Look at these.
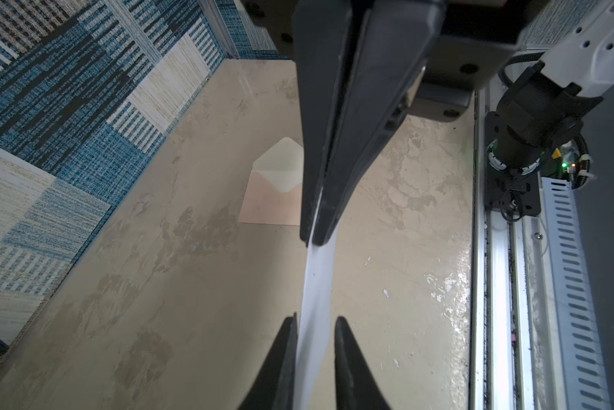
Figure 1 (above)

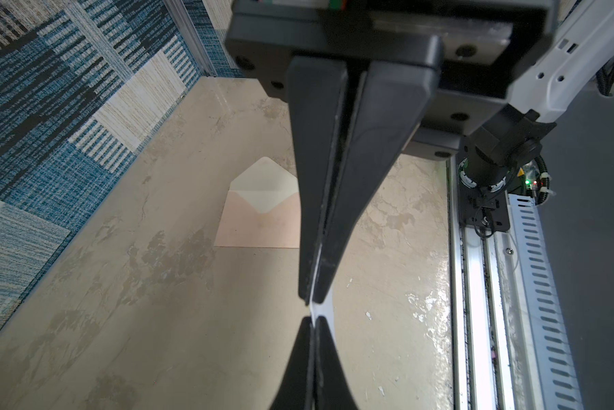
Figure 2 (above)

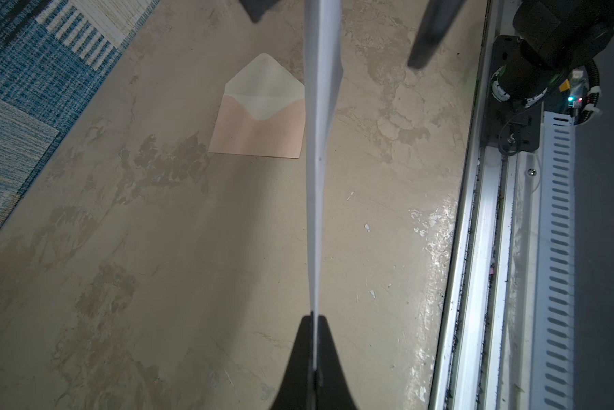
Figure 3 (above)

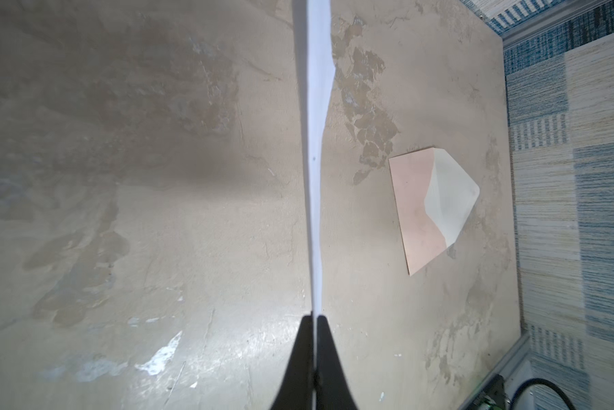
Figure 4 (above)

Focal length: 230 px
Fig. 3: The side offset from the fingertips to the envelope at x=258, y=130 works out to 91mm to the left.
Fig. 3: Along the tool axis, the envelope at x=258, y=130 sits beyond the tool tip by 340mm.
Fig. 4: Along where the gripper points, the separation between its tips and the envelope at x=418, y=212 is 242mm.
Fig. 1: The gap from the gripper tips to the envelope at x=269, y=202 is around 371mm.
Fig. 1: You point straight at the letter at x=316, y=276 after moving 2mm to the right and 14mm up.
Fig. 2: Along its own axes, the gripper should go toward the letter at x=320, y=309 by 3mm to the right and 10mm up.
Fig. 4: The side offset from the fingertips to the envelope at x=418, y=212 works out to 164mm to the right.
